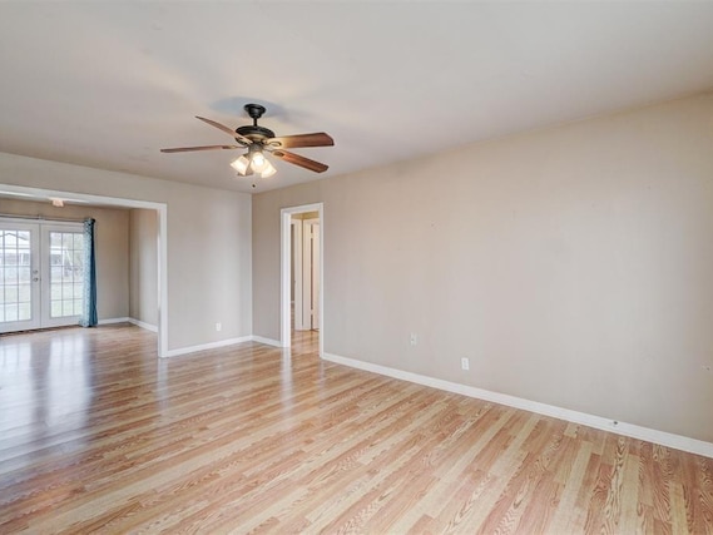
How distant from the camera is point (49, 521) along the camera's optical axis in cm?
186

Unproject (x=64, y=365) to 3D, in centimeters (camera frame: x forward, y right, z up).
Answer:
(470, -382, -128)

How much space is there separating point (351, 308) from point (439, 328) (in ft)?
4.28

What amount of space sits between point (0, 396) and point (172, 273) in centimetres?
219

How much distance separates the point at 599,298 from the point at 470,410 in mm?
1455

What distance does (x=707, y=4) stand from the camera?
1634 mm

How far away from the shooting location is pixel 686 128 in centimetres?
251

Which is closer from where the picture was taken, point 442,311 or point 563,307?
point 563,307

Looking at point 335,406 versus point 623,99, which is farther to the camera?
point 335,406

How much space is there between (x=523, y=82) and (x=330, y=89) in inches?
50.0

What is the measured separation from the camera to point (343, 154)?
3.84 m

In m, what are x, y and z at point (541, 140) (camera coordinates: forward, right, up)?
(3.12, 1.64, 1.11)

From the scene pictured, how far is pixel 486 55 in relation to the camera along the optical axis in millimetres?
2022

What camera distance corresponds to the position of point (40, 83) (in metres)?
2.33

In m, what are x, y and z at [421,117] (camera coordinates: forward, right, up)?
(2.86, 0.53, 1.21)

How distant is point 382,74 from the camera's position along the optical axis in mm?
2219

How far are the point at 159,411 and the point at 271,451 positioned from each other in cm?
135

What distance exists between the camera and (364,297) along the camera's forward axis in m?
4.56

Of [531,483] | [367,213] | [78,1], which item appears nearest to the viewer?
[78,1]

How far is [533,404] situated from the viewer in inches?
126

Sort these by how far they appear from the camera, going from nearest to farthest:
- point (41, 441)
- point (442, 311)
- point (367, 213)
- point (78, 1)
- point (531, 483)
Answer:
point (78, 1) → point (531, 483) → point (41, 441) → point (442, 311) → point (367, 213)

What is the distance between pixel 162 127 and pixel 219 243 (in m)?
2.85

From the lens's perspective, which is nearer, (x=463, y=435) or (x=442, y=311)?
(x=463, y=435)
